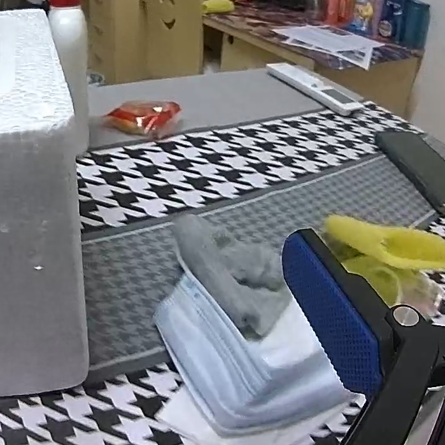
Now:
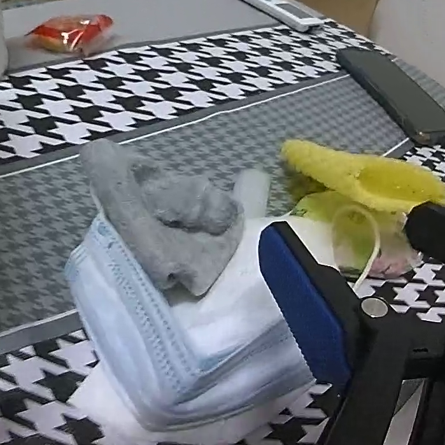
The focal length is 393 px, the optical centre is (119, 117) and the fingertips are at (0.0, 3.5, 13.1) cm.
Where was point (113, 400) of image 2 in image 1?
[192, 414]
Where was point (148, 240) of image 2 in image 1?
[229, 290]
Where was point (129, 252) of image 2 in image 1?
[213, 300]
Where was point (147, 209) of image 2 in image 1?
[226, 267]
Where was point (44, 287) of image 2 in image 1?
[134, 330]
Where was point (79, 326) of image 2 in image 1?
[166, 359]
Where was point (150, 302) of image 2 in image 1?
[232, 336]
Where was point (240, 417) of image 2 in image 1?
[290, 428]
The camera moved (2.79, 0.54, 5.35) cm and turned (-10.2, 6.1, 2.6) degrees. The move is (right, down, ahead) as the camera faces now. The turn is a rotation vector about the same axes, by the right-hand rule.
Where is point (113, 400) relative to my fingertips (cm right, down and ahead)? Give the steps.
In image 1: (192, 414)
Lens distortion: too large to triangulate
Depth ≈ 12.7 cm
Right of the camera ≈ -0.2 cm
Down from the camera ≈ 11.3 cm
From the fingertips = (right, down, depth) - fingertips = (-0.2, 11.3, 12.7) - (0.0, 3.5, 13.1) = (-0.2, 7.8, -0.4) cm
Is that point where the fingertips would close? no
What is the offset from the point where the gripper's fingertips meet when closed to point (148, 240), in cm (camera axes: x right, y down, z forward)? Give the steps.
In image 1: (229, 290)
Lens distortion: too large to triangulate
Depth ≈ 14.3 cm
Right of the camera = (x - centre x) · depth / focal length = (148 - 119) · 14.3 / 393 = 1.1 cm
Down from the camera = (y - centre y) · depth / focal length = (240 - 117) · 14.3 / 393 = 4.5 cm
From the fingertips = (right, down, depth) - fingertips = (1.1, 4.5, 14.3) - (0.0, 3.5, 13.1) = (1.1, 1.0, 1.2) cm
Is that point where the fingertips would close? maybe
